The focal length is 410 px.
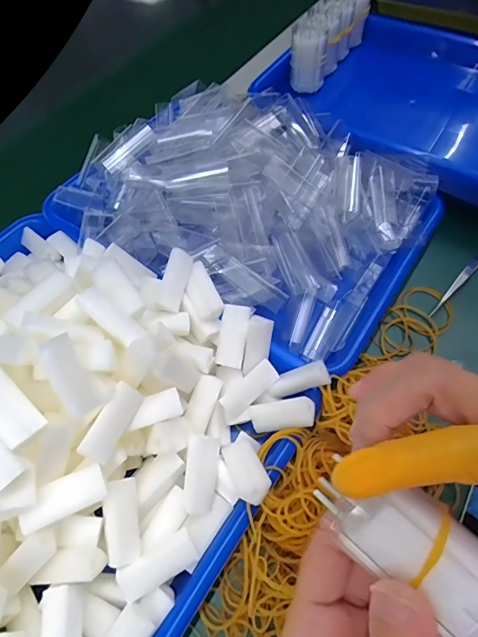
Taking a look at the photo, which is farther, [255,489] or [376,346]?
[376,346]

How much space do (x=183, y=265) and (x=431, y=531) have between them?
226 mm

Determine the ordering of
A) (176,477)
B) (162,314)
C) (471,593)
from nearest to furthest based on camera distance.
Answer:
(471,593) → (176,477) → (162,314)

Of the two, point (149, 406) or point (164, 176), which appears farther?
point (164, 176)

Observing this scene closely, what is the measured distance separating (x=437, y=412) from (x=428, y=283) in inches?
13.18

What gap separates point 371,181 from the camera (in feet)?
1.216

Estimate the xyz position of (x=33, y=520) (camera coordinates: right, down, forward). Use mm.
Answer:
(-108, 106, 214)

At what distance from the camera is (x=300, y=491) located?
9.98 inches

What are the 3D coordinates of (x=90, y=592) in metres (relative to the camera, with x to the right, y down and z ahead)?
(-0.087, 0.160, 0.238)

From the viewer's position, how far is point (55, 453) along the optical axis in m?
0.230

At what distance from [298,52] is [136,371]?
42.2cm

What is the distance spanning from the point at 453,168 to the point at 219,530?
1.245 ft

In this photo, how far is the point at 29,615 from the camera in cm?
22.5

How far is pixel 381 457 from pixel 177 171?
30.7 cm

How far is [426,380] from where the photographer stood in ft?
0.514

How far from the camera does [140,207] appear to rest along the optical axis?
37.4 cm

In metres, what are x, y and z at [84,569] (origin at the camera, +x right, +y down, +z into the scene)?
(-0.084, 0.137, 0.221)

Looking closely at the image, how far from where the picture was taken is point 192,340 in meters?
0.313

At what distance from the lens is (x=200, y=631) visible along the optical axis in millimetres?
250

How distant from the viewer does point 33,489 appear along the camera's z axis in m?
0.213

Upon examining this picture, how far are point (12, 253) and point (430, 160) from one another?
411 millimetres

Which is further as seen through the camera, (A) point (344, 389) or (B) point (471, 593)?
(A) point (344, 389)

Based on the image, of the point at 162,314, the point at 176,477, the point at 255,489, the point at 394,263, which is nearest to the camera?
the point at 255,489
